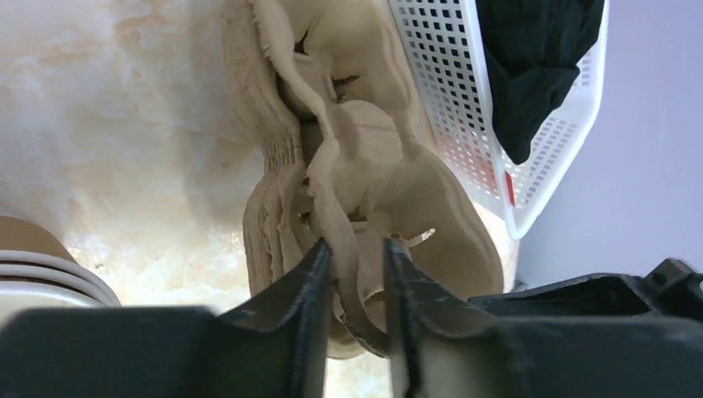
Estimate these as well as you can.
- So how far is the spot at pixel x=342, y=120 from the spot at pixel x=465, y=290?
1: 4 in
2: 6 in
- 1
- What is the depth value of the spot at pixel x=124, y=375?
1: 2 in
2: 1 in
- 2
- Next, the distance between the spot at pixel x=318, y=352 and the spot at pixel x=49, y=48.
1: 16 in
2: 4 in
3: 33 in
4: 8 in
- 4
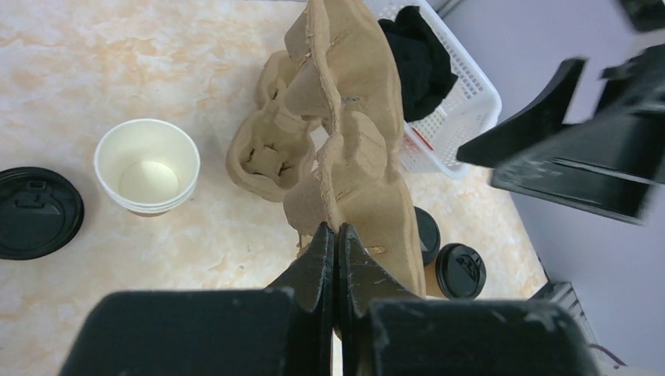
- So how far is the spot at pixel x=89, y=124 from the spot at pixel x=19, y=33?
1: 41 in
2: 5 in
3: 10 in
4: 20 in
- 2
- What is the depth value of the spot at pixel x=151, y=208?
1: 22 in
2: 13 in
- 2
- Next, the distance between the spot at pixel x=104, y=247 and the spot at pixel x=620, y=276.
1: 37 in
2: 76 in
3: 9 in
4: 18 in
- 1
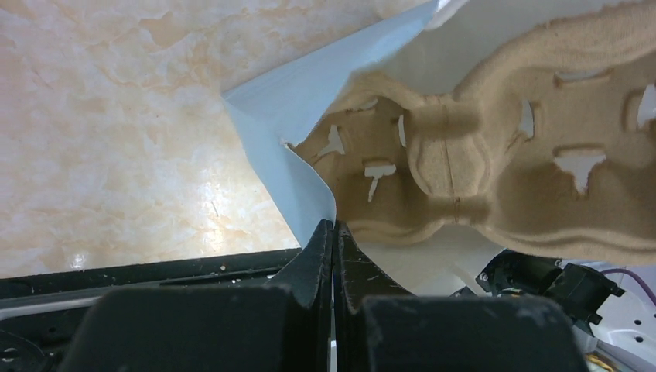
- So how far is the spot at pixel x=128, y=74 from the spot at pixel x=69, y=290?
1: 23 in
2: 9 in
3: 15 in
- 2
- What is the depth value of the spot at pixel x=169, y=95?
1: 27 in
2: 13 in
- 2
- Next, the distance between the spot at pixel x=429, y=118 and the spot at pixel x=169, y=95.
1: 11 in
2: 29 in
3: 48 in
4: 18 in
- 1
